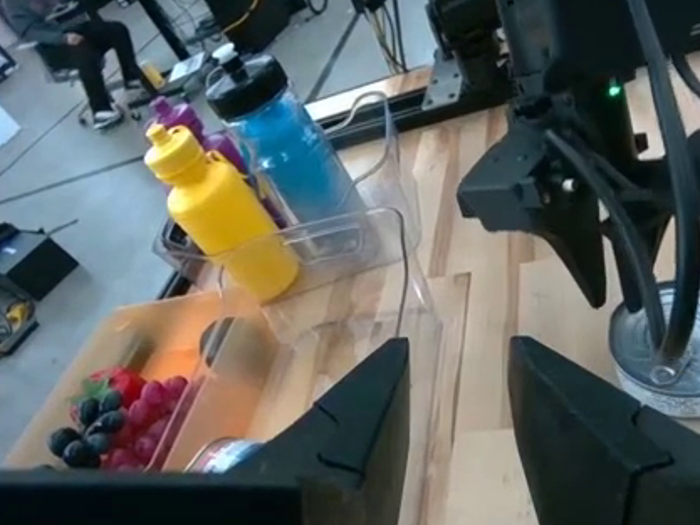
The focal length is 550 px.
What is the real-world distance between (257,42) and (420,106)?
4.534 m

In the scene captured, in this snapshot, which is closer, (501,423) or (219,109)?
(501,423)

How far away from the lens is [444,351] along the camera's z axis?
430 millimetres

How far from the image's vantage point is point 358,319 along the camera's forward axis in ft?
1.652

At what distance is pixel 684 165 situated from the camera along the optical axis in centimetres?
18.9

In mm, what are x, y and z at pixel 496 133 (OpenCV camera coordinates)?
(171, -151, 618)

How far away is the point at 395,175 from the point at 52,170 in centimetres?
485.3

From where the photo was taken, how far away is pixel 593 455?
0.218ft

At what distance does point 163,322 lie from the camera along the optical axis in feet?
1.887

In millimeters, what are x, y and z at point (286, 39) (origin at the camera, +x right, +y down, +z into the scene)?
(-543, -1950, 4822)

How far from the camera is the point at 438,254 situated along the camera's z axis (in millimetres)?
515

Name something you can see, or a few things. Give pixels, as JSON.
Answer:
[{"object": "can", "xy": [690, 353]}]

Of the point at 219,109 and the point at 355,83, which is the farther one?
the point at 355,83

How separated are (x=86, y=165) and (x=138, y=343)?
14.321ft

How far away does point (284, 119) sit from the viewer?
467 mm

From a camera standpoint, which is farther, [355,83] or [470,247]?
[355,83]

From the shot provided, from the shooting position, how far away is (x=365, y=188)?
0.648 metres

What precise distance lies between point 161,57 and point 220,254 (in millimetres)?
5225
